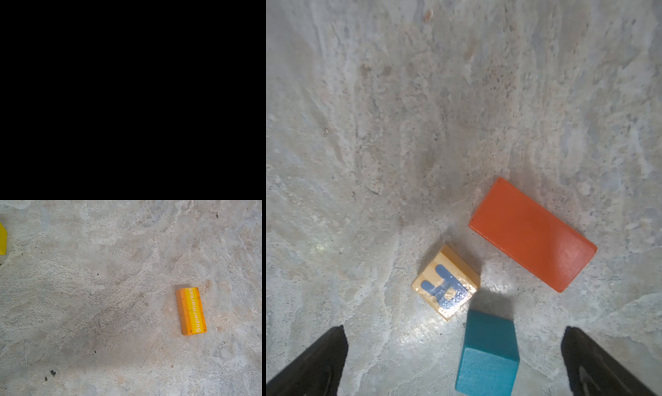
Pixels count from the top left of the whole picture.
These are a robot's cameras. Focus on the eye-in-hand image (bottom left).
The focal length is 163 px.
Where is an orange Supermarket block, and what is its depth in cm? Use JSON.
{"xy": [190, 311], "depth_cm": 21.2}
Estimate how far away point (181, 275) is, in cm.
23.6
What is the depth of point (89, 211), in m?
0.223
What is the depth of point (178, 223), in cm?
25.0
